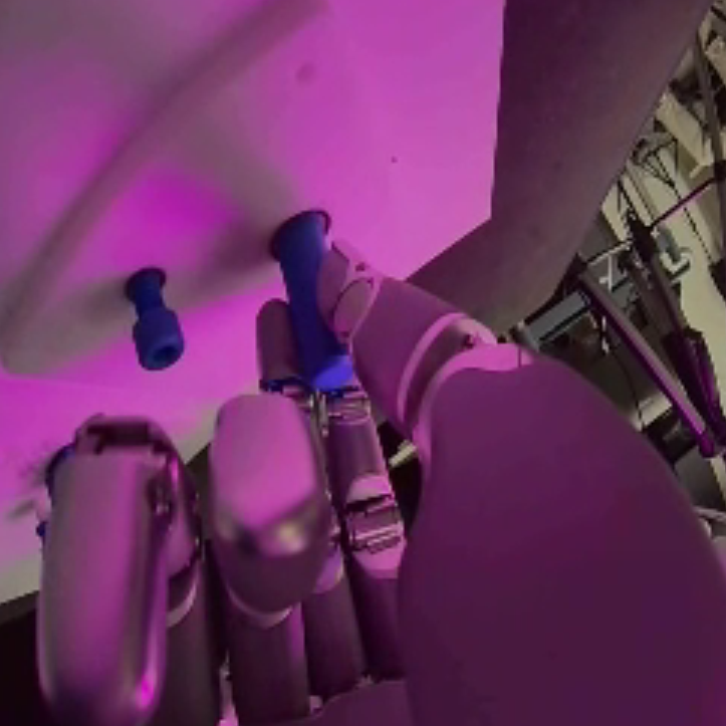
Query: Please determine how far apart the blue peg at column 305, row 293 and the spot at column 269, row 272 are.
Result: About 1.1 inches.
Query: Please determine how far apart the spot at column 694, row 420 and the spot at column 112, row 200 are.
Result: About 28.5 inches.
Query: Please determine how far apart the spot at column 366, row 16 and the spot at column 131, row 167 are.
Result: About 2.4 inches.
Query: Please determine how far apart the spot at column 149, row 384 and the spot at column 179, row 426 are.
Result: About 2.2 inches.
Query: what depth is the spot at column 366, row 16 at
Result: About 3.5 inches.
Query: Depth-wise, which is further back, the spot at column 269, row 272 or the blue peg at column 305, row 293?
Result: The spot at column 269, row 272.
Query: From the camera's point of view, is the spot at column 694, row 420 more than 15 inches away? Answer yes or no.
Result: Yes.
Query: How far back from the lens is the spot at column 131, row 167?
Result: About 3.2 inches.
